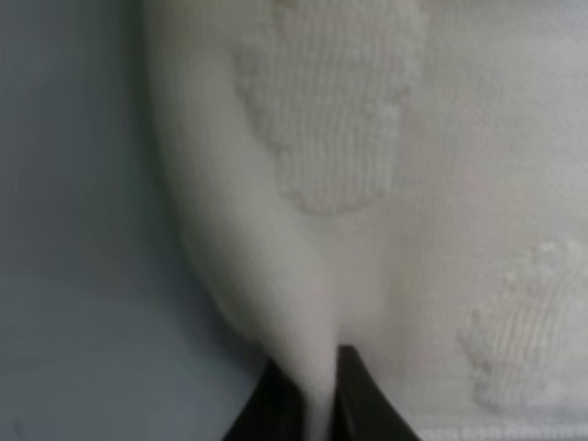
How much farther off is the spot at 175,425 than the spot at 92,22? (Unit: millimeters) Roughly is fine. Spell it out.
thirty-one millimetres
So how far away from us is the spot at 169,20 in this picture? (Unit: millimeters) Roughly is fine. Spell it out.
ninety-five millimetres
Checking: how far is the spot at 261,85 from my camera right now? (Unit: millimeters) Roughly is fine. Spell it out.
ninety-eight millimetres
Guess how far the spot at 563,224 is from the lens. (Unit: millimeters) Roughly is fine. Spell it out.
one hundred seven millimetres
